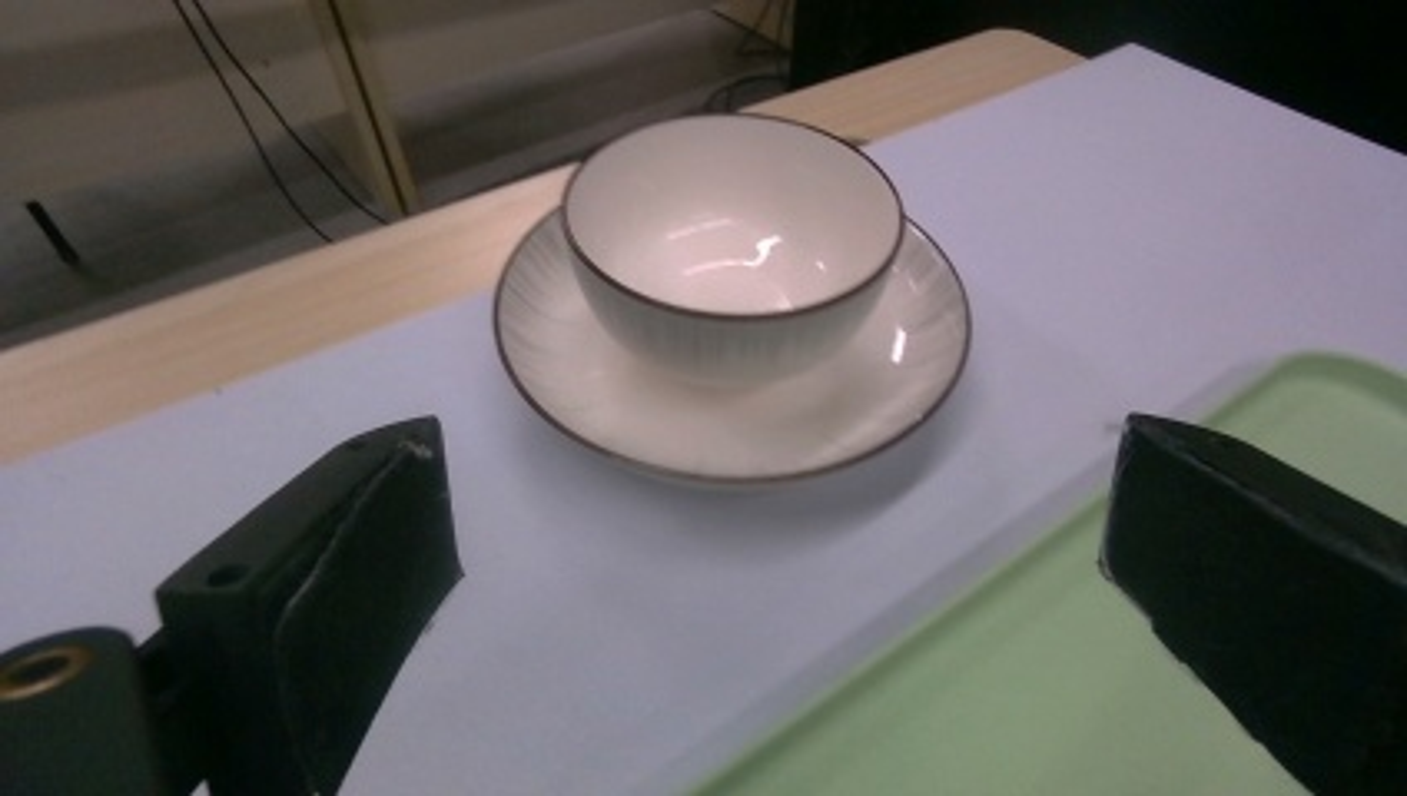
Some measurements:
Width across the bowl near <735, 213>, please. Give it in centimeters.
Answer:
11.1 cm
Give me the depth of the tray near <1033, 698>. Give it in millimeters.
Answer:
207 mm
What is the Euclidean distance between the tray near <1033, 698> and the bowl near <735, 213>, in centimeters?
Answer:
20.0 cm
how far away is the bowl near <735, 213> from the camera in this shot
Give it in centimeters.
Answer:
29.1 cm
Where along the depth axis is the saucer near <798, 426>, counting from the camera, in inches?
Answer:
10.6 in
